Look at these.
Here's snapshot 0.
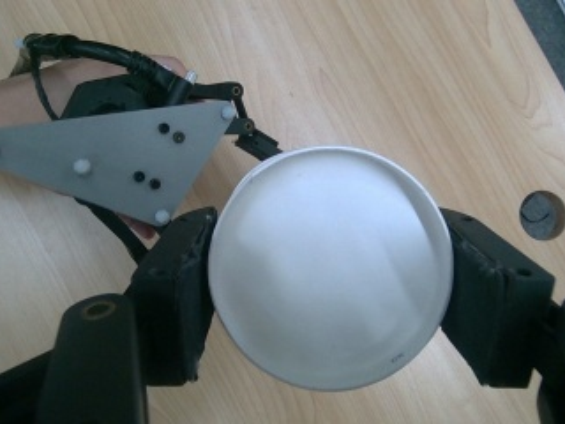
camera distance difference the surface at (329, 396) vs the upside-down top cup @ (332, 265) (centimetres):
25.8
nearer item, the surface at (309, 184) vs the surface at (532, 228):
surface at (309, 184)
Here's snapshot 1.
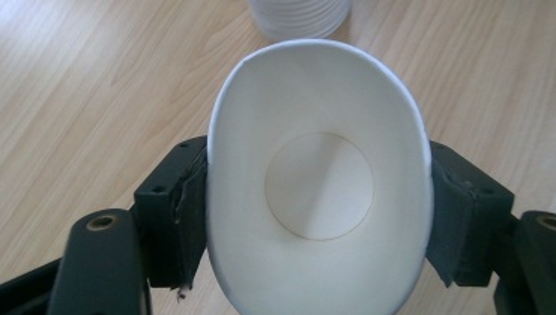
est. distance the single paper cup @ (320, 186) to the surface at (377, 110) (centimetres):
3.8
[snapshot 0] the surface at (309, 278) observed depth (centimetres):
8.8
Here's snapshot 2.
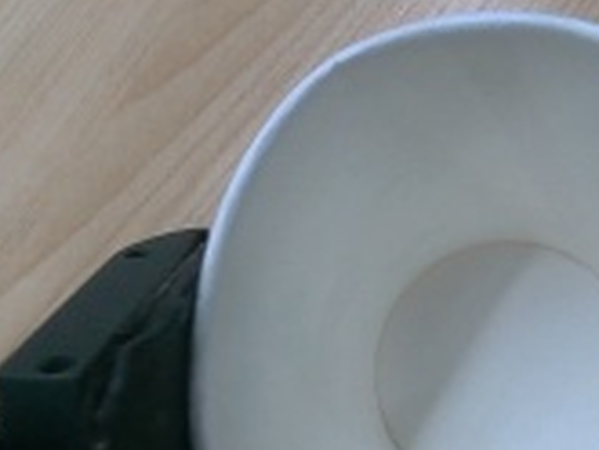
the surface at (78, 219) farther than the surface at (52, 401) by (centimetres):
12.3
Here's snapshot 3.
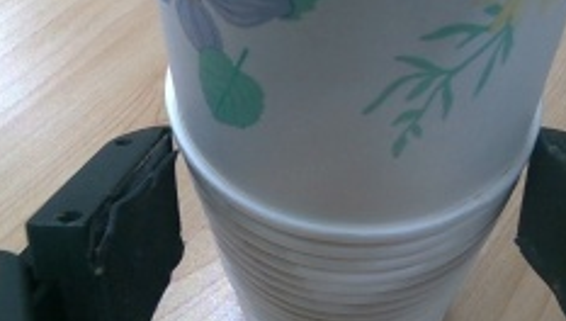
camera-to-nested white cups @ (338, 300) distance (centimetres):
9.4
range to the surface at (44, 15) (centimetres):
26.6
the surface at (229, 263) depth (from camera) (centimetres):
10.9
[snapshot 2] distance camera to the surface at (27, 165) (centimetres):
20.0
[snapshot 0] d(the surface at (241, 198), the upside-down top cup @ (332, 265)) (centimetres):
2.6
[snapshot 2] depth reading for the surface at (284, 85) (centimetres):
18.5
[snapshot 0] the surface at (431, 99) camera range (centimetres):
36.8
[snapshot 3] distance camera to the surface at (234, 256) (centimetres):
10.1
